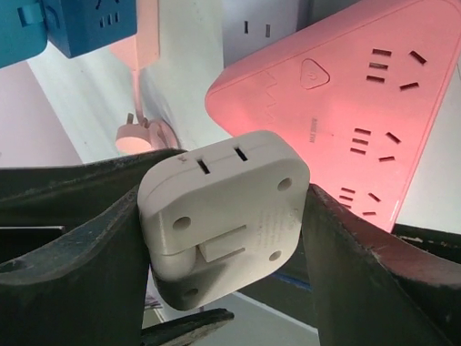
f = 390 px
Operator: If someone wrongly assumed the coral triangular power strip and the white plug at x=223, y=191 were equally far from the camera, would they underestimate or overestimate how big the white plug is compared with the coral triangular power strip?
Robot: Overestimate
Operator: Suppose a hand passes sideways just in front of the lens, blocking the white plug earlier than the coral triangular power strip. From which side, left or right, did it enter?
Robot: Left
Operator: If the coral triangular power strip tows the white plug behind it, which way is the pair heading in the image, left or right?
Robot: Right
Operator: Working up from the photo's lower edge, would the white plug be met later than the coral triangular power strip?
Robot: No
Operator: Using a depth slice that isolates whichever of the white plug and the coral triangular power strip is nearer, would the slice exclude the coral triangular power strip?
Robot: Yes
